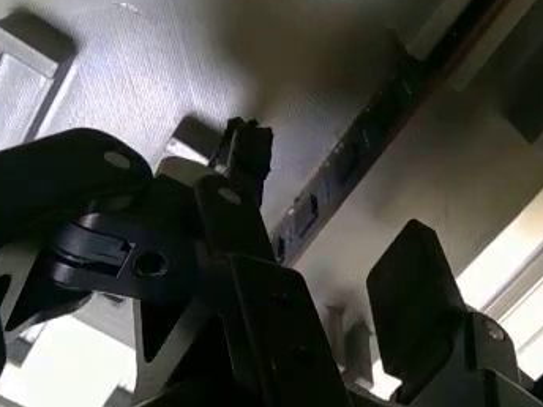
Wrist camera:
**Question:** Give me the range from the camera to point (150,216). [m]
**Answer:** Somewhere near 0.106 m.

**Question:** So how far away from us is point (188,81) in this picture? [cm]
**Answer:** I'd estimate 15.6 cm.

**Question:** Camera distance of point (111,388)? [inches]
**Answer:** Roughly 8.4 in from the viewpoint.

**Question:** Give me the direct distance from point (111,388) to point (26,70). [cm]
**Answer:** Estimated: 11.3 cm.

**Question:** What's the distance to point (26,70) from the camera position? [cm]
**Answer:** Estimated at 15.1 cm.

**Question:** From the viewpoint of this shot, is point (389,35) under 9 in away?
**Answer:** Yes.

